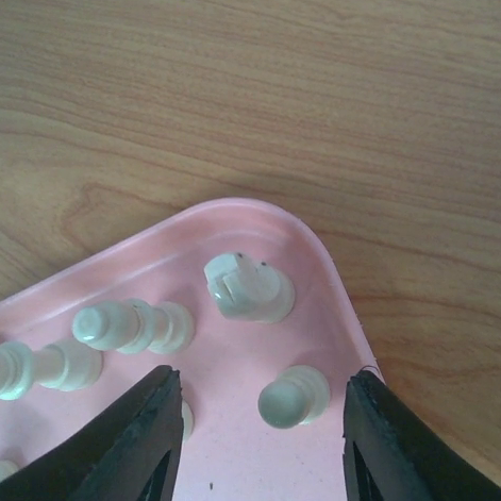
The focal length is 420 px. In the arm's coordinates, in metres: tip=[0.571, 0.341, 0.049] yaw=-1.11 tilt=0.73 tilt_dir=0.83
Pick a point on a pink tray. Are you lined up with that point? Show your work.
Pink tray: pixel (251, 461)
Going straight down, the gripper lands at: (269, 391)
Gap right in the picture ≈ -0.013 m
Gap up in the picture ≈ -0.022 m
Picture right, in the arm's axes = (cos(yaw), sin(yaw)) = (cos(-1.11), sin(-1.11)) = (0.445, -0.896)
Picture up, in the arm's axes = (-sin(yaw), cos(yaw)) = (0.896, 0.445)
Move = gap right * picture right + gap up * picture up = -0.013 * (0.445, -0.896) + (-0.022) * (0.896, 0.445) = (-0.025, 0.002) m
Target = tip + move = (0.571, 0.341) + (-0.025, 0.002) = (0.546, 0.343) m
Distance to move = sqrt((-0.025)^2 + 0.002^2) = 0.025 m
Lined up (within 0.02 m)? 0.025 >= 0.02, so no
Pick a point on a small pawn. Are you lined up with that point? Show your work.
Small pawn: pixel (132, 326)
Going straight down, the gripper lands at: (269, 391)
Gap right in the picture ≈ -0.035 m
Gap up in the picture ≈ 0.015 m
Picture right, in the arm's axes = (cos(yaw), sin(yaw)) = (cos(-1.11), sin(-1.11)) = (0.445, -0.896)
Picture up, in the arm's axes = (-sin(yaw), cos(yaw)) = (0.896, 0.445)
Move = gap right * picture right + gap up * picture up = -0.035 * (0.445, -0.896) + 0.015 * (0.896, 0.445) = (-0.002, 0.038) m
Target = tip + move = (0.571, 0.341) + (-0.002, 0.038) = (0.569, 0.379) m
Distance to move = sqrt((-0.002)^2 + 0.038^2) = 0.038 m
Lined up (within 0.02 m)? 0.038 >= 0.02, so no
